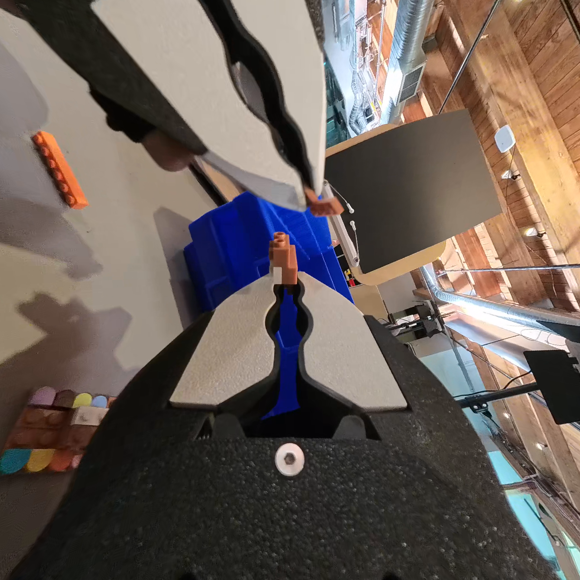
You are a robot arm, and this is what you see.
<question>Which is nearer in depth, the brown plate seen at x=324, y=207 or the orange long brick seen at x=59, y=171?
1) the brown plate 2) the orange long brick</question>
<answer>1</answer>
<question>How far off is the surface at x=401, y=8 from whoever took this picture?
1) 115 inches 2) 186 inches</question>
<answer>1</answer>
<question>From where the camera stands, is the small brown toy brick seen at x=284, y=259 or the blue bin seen at x=238, y=238 closer?
1) the blue bin 2) the small brown toy brick</question>
<answer>2</answer>
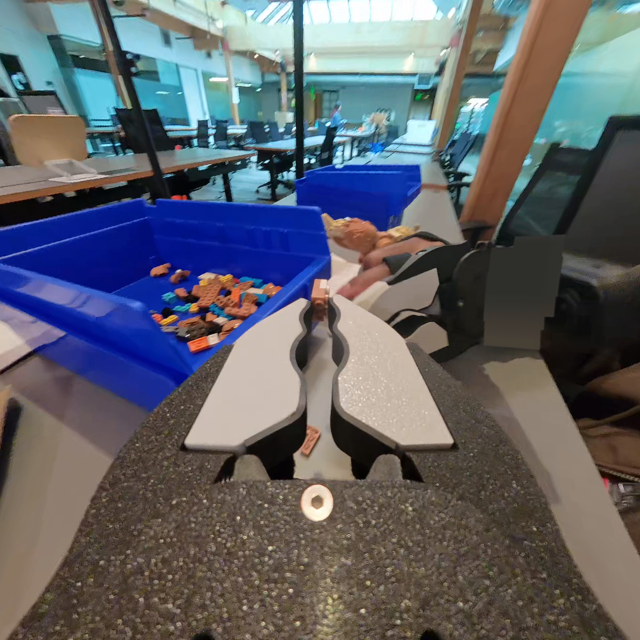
<question>Which is nearer in depth, the surface at x=466, y=304 or the blue bin seen at x=104, y=304?
1) the surface at x=466, y=304 2) the blue bin seen at x=104, y=304</question>
<answer>2</answer>
<question>How far off is the surface at x=610, y=283 from whoever took this picture?
1) 1 inch 2) 5 inches 3) 3 inches 4) 11 inches</question>
<answer>2</answer>
<question>From where the camera stands, is the surface at x=237, y=353 or the surface at x=100, y=231 closer?
1) the surface at x=100, y=231 2) the surface at x=237, y=353</question>
<answer>2</answer>
